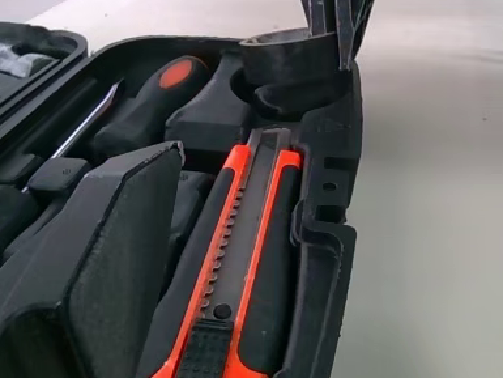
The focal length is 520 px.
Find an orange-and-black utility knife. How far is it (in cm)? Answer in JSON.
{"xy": [216, 344], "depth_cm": 13.2}
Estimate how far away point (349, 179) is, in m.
0.183
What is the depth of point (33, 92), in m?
0.238
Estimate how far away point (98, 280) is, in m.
0.065
